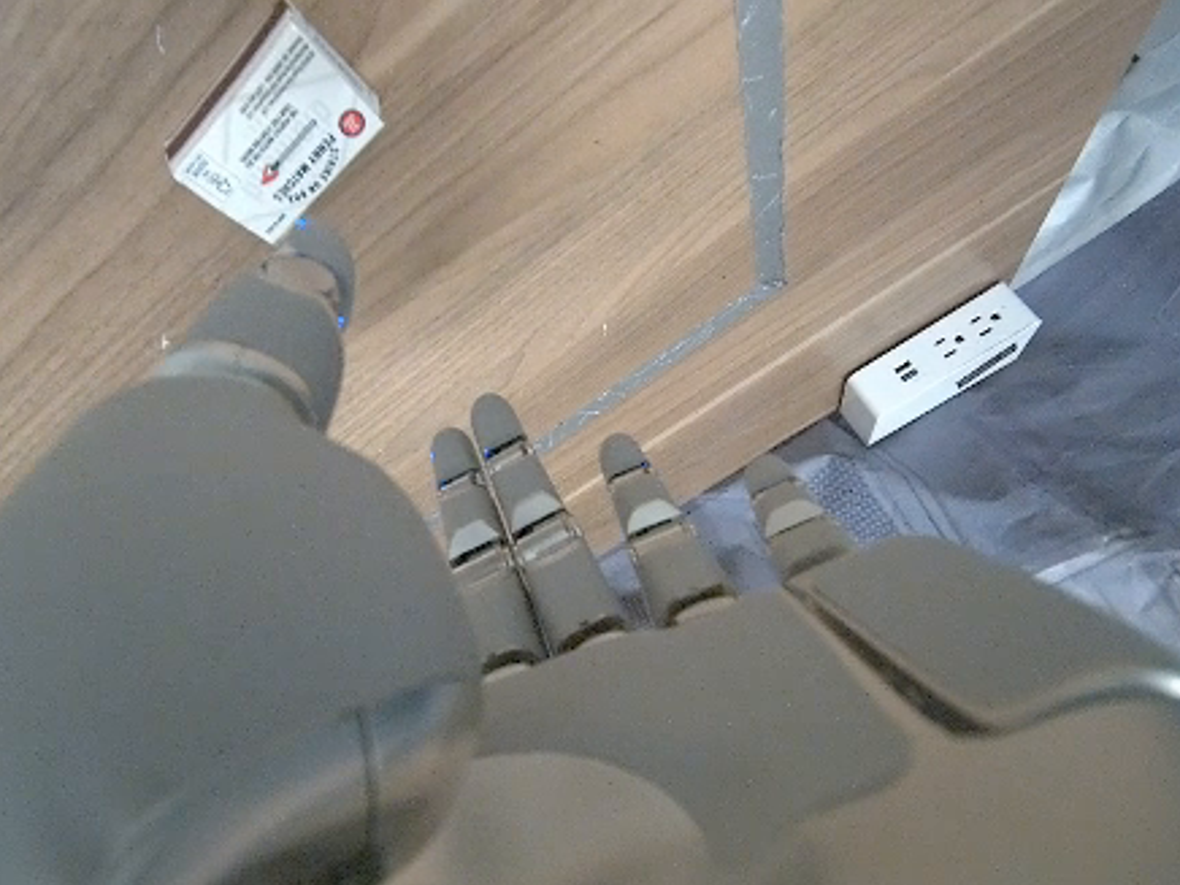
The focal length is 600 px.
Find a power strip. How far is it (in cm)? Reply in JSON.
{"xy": [970, 345], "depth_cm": 50.5}
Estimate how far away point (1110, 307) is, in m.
0.52
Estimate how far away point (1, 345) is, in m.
0.21
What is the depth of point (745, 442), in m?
0.57
